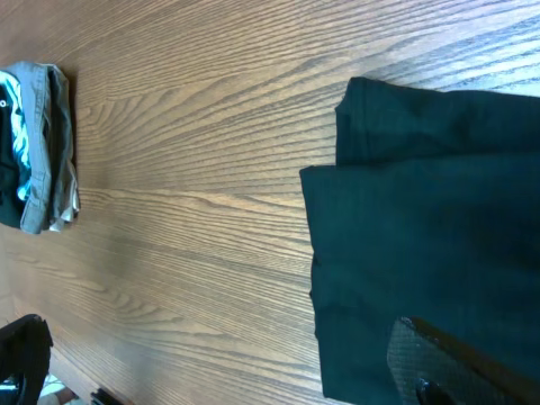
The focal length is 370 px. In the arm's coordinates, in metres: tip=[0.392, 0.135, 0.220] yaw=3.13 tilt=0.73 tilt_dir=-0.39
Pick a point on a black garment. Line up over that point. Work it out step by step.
Black garment: at (443, 207)
Where the gripper would land: (398, 220)
Offset right in the picture ≈ 0.023 m
Offset up in the picture ≈ 0.011 m
Picture right, in the arm's axes = (cos(yaw), sin(yaw)) = (cos(3.13), sin(3.13)) = (-1.000, 0.012)
Picture up, in the arm's axes = (-sin(yaw), cos(yaw)) = (-0.012, -1.000)
Move = offset right * picture right + offset up * picture up = 0.023 * (-1.000, 0.012) + 0.011 * (-0.012, -1.000) = (-0.023, -0.011) m
Target = tip + move = (0.392, 0.135) + (-0.023, -0.011) = (0.369, 0.124) m
Length of the move = sqrt((-0.023)^2 + (-0.011)^2) = 0.025 m
Lined up to begin with (within 0.02 m)? 0.025 >= 0.02, so no
